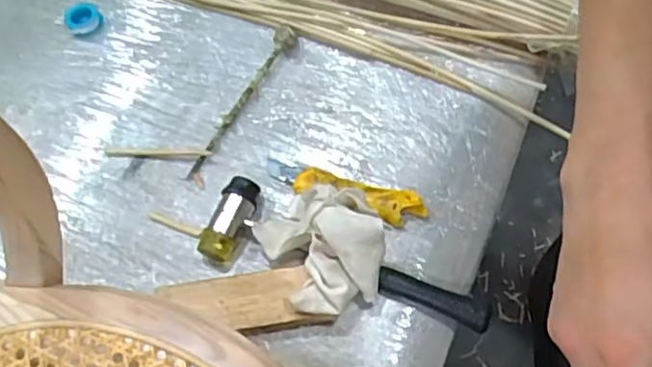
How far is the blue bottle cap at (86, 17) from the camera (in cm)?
74.8
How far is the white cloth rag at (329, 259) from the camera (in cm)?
55.5
